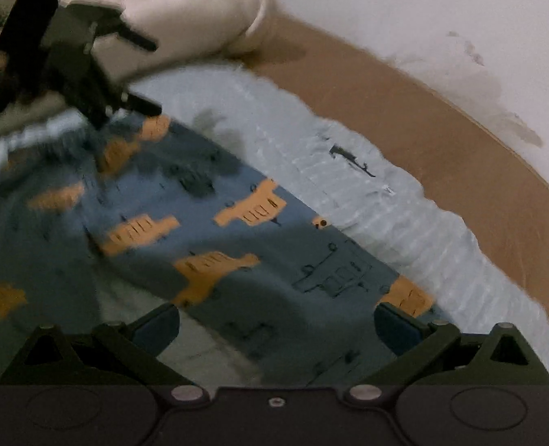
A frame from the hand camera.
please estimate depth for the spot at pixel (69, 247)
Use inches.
10.1
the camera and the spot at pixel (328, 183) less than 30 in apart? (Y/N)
Y
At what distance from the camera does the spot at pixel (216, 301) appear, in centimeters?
25.1
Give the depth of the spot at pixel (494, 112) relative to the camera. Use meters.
0.777
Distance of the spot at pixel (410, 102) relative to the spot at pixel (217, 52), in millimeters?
561
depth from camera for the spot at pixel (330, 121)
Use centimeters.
55.2
